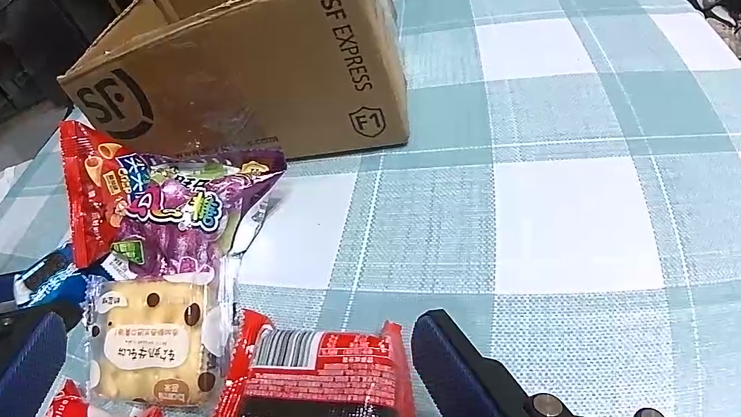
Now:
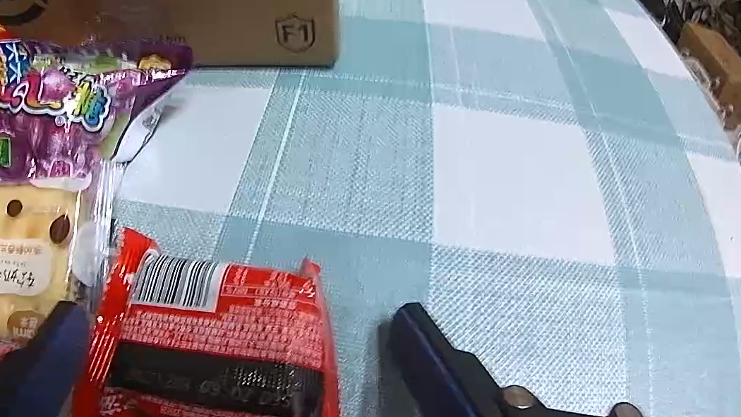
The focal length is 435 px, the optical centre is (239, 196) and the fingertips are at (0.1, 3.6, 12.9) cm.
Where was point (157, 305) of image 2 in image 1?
[271, 367]
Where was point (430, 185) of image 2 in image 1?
[493, 241]
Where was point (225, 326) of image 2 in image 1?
[321, 379]
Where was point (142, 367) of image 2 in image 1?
[260, 415]
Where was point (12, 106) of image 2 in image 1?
[140, 216]
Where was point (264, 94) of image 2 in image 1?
[350, 178]
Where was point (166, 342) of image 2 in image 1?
[279, 394]
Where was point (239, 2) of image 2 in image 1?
[316, 103]
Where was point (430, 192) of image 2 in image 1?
[493, 248]
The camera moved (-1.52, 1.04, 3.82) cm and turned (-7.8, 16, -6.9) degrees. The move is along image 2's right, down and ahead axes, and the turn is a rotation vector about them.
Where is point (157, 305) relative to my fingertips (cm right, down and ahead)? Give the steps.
In image 1: (271, 367)
Lens distortion: too large to triangulate
Depth by eye ≈ 12.2 cm
Right of the camera ≈ -2.4 cm
Down from the camera ≈ 3.2 cm
From the fingertips = (right, down, depth) − fingertips = (-2.4, 3.2, 12.2) − (0.1, 3.6, 12.9) = (-2.5, -0.4, -0.7) cm
Would the fingertips close on that exact spot? maybe
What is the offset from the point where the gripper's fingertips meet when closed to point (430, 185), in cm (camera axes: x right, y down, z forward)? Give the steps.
In image 1: (493, 241)
Lens distortion: too large to triangulate
Depth by eye ≈ 16.4 cm
Right of the camera ≈ 7.7 cm
Down from the camera ≈ -0.5 cm
From the fingertips = (right, down, depth) − fingertips = (7.7, -0.5, 16.4) − (0.1, 3.6, 12.9) = (7.6, -4.1, 3.5) cm
Would the fingertips close on that exact spot? no
